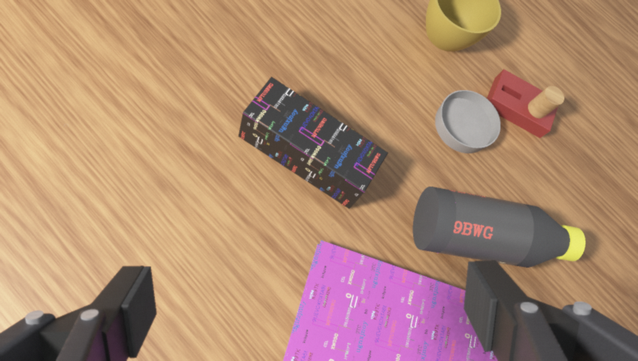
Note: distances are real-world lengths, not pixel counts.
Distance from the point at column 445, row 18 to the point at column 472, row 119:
0.100 metres
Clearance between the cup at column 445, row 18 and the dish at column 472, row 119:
0.046 metres
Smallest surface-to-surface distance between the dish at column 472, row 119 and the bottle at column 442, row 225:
0.055 metres
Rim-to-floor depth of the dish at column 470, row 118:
0.012 metres
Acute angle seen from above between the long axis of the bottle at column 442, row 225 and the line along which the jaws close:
7 degrees
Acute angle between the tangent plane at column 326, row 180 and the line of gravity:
0 degrees
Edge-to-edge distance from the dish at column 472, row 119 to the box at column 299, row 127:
0.082 metres
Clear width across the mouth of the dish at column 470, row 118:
0.060 metres
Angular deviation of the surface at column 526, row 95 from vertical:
90 degrees
